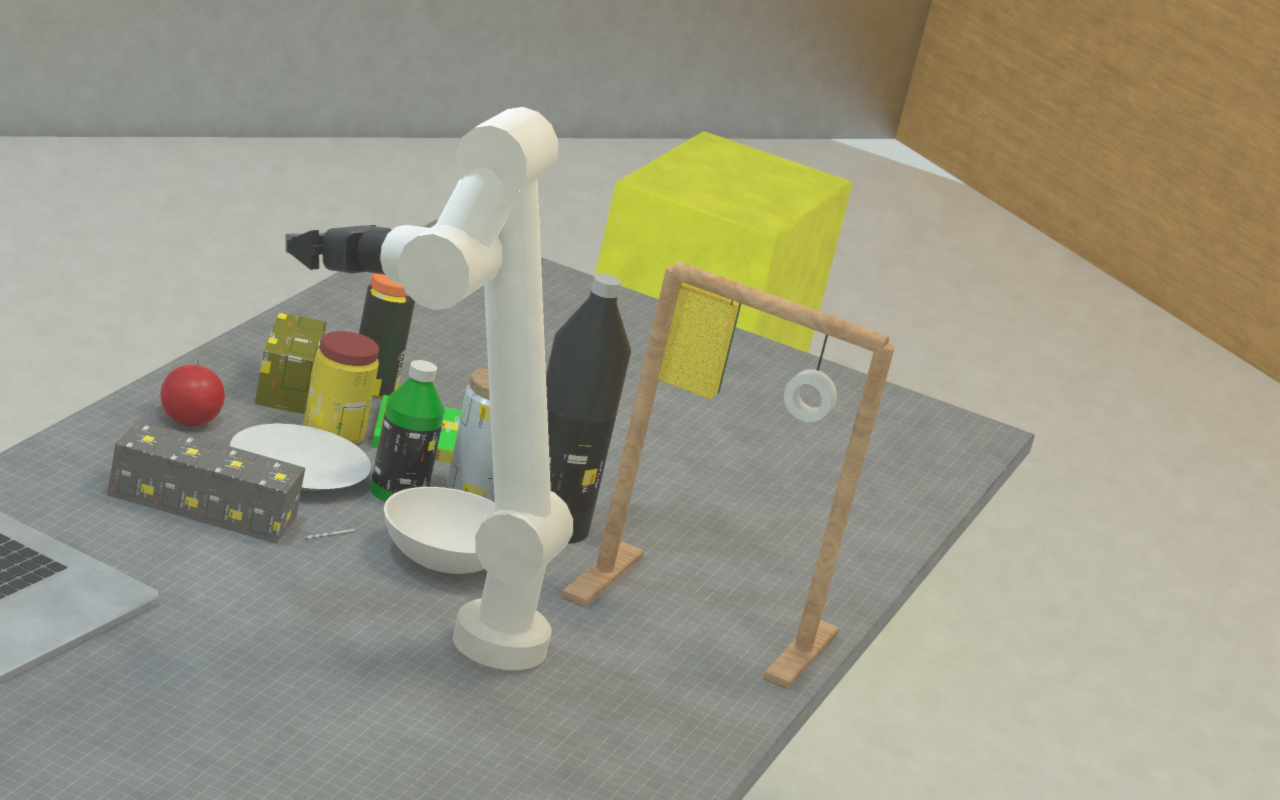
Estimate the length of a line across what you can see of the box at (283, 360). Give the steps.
Real span ≈ 5.9 cm
Opposite edges: (263, 356), (312, 368)
Apparent span = sqrt((312 - 263)^2 + (368 - 356)^2) = 50 px
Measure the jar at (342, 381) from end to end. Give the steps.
Real span ≈ 12.0 cm
Opposite edges: (333, 432), (352, 332)
Apparent span = sqrt((352 - 333)^2 + (432 - 332)^2) = 102 px
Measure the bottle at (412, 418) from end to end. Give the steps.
Real span ≈ 15.3 cm
Opposite edges: (398, 491), (424, 361)
Apparent span = sqrt((424 - 398)^2 + (491 - 361)^2) = 133 px
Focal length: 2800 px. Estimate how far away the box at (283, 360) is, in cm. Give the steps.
Distance from the camera = focal length * real span / apparent span = 2800 * 5.9 / 50 = 330.4 cm
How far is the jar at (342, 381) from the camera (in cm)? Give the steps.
Distance from the camera = focal length * real span / apparent span = 2800 * 12.0 / 102 = 329.4 cm
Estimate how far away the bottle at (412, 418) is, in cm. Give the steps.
Distance from the camera = focal length * real span / apparent span = 2800 * 15.3 / 133 = 322.1 cm
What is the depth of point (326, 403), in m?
3.275
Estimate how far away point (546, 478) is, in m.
2.857
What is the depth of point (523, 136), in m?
2.724
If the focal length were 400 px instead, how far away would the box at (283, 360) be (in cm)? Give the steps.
Distance from the camera = focal length * real span / apparent span = 400 * 5.9 / 50 = 47.2 cm
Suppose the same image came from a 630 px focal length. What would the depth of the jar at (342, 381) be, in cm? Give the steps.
Distance from the camera = focal length * real span / apparent span = 630 * 12.0 / 102 = 74.1 cm
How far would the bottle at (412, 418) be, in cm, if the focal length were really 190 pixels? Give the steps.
Distance from the camera = focal length * real span / apparent span = 190 * 15.3 / 133 = 21.9 cm
